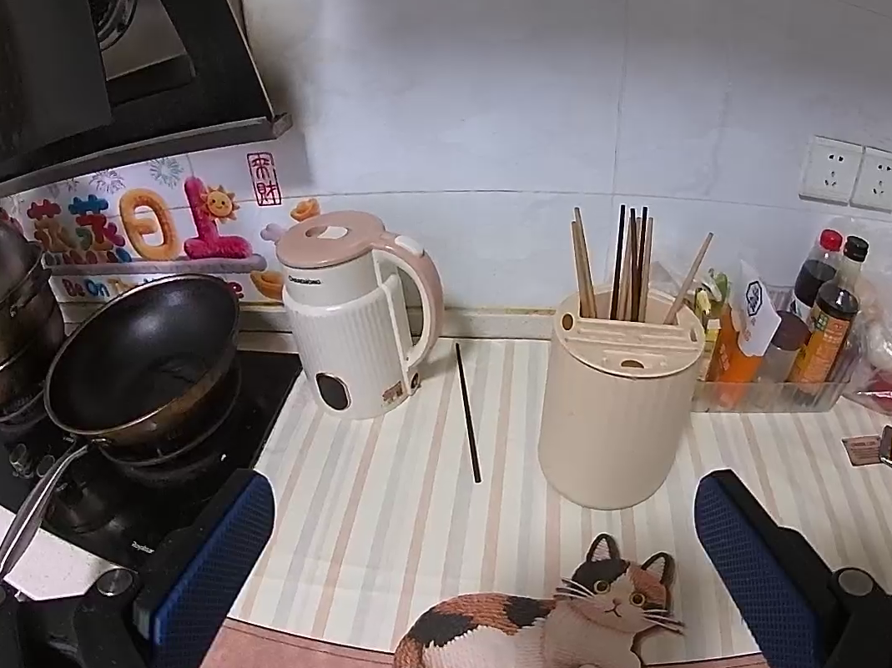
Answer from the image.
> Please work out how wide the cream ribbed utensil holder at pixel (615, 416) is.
I'd say 152mm.
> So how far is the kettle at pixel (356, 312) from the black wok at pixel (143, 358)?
The distance is about 369mm.
